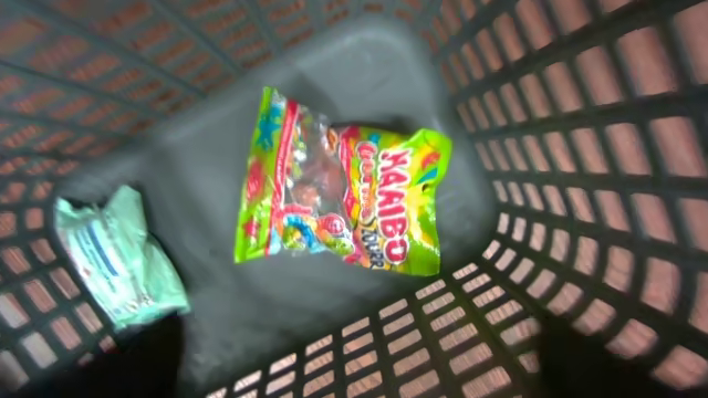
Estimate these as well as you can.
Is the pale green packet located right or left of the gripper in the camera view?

left

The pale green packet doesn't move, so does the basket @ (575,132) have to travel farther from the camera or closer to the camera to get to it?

farther

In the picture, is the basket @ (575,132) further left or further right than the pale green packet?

right

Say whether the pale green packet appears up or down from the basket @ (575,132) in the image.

down

